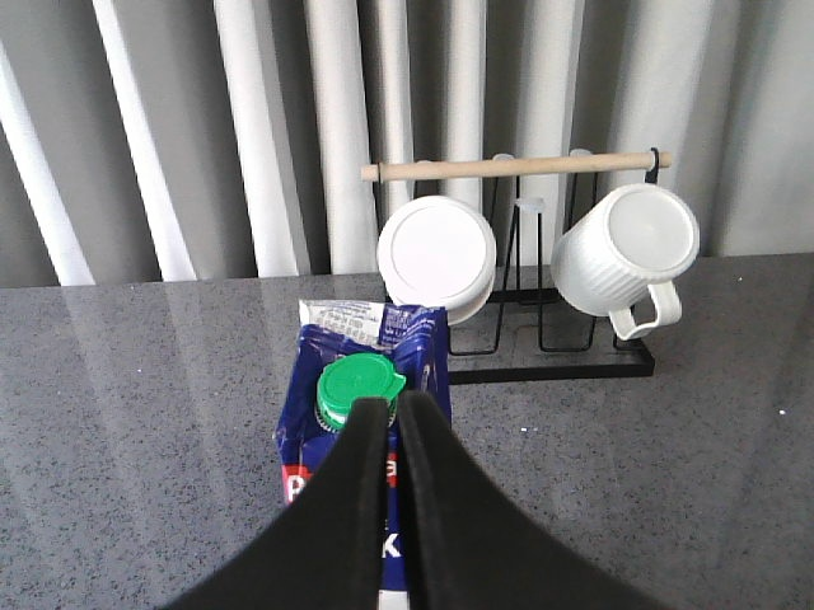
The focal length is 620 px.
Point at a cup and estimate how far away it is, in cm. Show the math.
Pixel: (634, 242)
Edges: (587, 311), (688, 210)
Size in the image = √((688 - 587)² + (311 - 210)²) = 143 px
True size ≈ 11.0 cm
Distance = focal length × true size / size in the image = 620 × 11.0 / 143 = 47.7 cm
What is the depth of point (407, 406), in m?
0.106
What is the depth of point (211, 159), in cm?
64.2
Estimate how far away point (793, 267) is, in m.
0.680
